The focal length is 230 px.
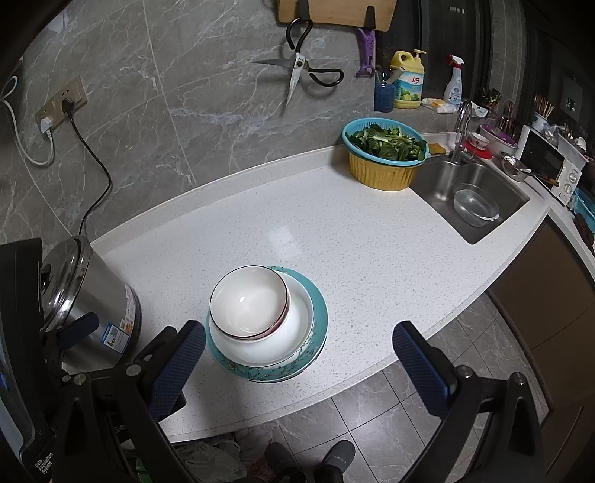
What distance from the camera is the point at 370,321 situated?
42.9 cm

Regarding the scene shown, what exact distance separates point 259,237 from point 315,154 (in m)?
0.391

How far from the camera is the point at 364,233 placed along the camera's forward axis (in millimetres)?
578

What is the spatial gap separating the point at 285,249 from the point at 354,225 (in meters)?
0.199

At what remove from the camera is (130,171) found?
20.83 inches

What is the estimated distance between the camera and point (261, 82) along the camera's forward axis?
0.511m

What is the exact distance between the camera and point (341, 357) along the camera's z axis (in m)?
0.389

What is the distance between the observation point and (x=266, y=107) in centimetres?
57.8

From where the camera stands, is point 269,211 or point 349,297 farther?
point 269,211

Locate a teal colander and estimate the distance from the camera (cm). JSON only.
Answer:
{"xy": [357, 148], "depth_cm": 62.7}

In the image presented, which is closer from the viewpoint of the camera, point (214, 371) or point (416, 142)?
point (214, 371)

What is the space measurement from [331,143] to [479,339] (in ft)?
5.337

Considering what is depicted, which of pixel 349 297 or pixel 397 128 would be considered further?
pixel 397 128

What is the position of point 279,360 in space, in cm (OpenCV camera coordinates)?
(-2.6, 16.6, 32.7)

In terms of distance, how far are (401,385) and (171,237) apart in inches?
54.94

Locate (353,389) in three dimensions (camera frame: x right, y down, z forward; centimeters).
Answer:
(32.4, 78.3, 111.7)

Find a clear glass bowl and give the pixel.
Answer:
(474, 204)

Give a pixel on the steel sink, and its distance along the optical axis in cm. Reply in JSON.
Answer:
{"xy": [443, 186], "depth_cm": 99.7}

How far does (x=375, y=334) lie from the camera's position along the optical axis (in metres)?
0.409

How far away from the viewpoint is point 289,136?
686mm
